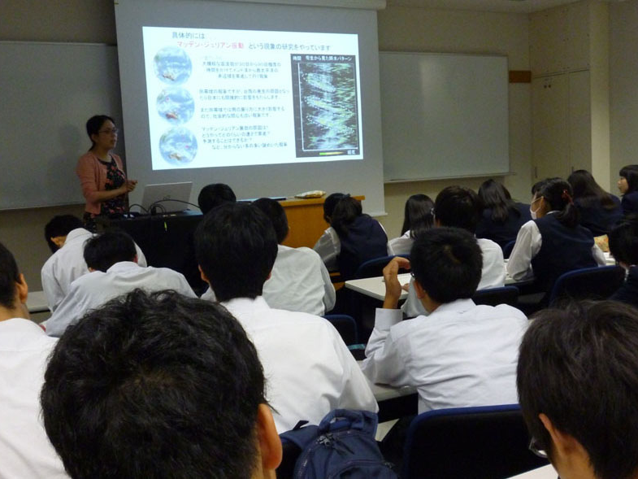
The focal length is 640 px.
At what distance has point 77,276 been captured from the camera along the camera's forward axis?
3219 mm

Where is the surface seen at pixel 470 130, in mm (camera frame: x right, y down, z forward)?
(1812, -1299, 7627)

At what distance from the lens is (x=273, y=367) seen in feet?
4.98

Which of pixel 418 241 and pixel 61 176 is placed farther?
pixel 61 176

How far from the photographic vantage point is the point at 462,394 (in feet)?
5.67

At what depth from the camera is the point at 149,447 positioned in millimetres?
579

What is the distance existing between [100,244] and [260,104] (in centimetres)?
348

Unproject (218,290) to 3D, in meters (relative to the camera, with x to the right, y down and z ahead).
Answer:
(-0.30, 0.15, 1.88)

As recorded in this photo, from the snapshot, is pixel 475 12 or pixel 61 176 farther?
pixel 475 12

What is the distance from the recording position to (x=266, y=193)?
626 centimetres

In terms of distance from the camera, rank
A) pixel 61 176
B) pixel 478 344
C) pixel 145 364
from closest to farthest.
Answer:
pixel 145 364 → pixel 478 344 → pixel 61 176

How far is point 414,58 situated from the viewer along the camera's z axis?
717cm

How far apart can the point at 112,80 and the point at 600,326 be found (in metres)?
5.47

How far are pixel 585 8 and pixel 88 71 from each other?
544 cm

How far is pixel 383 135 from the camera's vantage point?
23.4ft

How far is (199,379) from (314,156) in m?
5.93

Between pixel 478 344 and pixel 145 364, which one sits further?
pixel 478 344

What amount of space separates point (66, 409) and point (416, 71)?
7020 mm

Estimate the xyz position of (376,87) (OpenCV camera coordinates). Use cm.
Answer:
(60, -159, 669)

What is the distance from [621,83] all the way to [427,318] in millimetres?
6705

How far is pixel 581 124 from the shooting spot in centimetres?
758

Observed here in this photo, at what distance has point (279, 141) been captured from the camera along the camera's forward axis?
6257mm

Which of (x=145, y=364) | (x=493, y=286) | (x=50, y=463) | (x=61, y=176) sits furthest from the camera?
(x=61, y=176)
